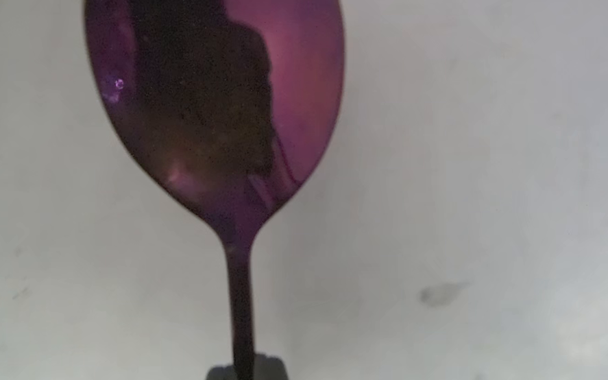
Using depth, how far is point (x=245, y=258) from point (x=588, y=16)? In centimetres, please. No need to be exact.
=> 7 centimeters
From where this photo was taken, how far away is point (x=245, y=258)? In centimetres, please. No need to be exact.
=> 9 centimeters
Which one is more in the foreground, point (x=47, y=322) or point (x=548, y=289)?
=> point (x=548, y=289)
